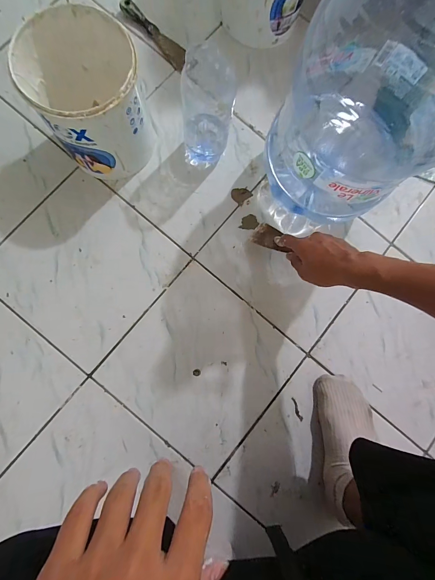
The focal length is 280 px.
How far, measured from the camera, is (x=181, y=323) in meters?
0.554

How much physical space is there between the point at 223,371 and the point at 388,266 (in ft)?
1.116

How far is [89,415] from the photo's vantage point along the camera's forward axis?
523mm

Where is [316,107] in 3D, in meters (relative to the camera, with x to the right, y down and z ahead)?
(0.184, -0.338, 0.519)

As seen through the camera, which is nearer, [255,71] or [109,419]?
[109,419]

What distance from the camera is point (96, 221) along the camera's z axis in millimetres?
564

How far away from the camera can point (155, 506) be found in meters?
0.173

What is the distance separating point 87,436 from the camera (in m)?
0.517

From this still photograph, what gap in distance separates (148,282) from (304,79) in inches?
18.20

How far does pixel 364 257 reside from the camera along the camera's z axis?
0.380 meters

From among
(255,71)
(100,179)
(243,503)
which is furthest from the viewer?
(255,71)

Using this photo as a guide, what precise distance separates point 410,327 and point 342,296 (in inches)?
6.10

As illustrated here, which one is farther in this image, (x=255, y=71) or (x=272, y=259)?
(x=255, y=71)

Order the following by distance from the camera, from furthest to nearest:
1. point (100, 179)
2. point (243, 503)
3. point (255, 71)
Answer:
point (255, 71), point (100, 179), point (243, 503)

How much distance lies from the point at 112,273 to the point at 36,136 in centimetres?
33.3

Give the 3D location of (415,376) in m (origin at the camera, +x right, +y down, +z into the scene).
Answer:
(0.410, 0.178, 0.579)

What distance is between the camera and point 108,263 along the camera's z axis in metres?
0.557

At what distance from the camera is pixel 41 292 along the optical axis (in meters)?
0.545

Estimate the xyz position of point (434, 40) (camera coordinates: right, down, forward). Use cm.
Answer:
(30.5, -35.1, 39.4)

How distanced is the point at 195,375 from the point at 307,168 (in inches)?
16.23

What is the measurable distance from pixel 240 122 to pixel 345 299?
44.4 centimetres

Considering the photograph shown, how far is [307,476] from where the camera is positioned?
531 mm

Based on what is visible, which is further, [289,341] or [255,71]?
[255,71]
